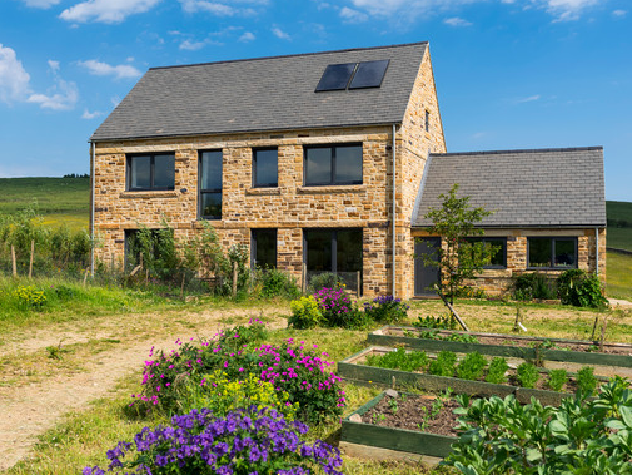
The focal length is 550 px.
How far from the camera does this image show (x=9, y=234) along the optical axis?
63.6ft

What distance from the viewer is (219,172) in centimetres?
2034

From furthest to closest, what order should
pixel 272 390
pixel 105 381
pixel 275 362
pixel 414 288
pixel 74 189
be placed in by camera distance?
pixel 74 189 > pixel 414 288 > pixel 105 381 > pixel 275 362 > pixel 272 390

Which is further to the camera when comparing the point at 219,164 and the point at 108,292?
the point at 219,164

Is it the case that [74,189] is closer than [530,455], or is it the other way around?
[530,455]

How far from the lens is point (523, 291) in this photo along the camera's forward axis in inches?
735

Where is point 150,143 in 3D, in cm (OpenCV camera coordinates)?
(-638, -363, 2080)

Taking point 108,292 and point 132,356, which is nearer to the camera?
point 132,356

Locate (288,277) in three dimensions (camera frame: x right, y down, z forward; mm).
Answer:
(-920, 1325, 18091)

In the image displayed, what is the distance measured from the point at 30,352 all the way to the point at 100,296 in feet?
19.5

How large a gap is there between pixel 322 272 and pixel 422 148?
23.1ft

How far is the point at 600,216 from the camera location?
1837 cm

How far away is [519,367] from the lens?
672 cm

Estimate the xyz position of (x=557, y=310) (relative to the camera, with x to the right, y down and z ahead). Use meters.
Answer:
(7.10, 2.13, 16.36)

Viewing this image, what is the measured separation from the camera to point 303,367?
227 inches

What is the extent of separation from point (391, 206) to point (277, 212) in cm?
405

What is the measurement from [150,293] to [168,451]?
14577 mm

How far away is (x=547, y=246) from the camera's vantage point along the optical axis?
62.5ft

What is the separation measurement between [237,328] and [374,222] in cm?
1141

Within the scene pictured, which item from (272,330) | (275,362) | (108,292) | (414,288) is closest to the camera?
(275,362)

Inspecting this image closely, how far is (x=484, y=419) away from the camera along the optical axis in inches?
131

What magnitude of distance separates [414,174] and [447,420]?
619 inches

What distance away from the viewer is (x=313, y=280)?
17.7m
